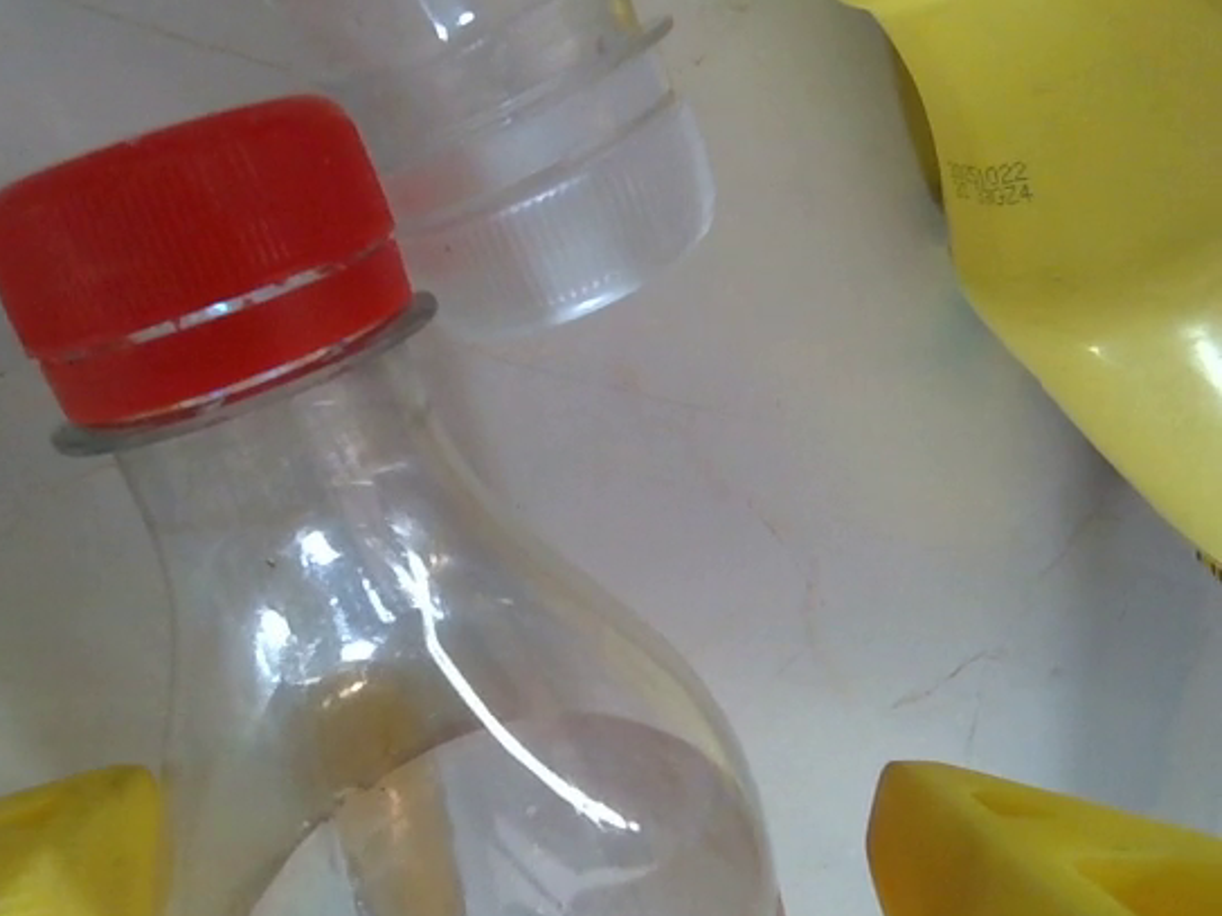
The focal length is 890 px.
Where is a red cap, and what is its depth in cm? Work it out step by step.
Pixel: (203, 255)
Edge pixels: (11, 319), (384, 200)
Size in pixels = √((384 − 11)² + (319 − 200)²) = 392 px
Real size ≈ 2.8 cm
Distance = focal length × real size / size in pixels = 890 × 2.8 / 392 = 6.4 cm
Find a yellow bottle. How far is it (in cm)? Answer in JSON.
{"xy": [1065, 59], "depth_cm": 12.1}
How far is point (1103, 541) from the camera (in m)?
0.234
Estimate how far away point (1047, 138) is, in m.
0.129
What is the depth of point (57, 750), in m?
0.100
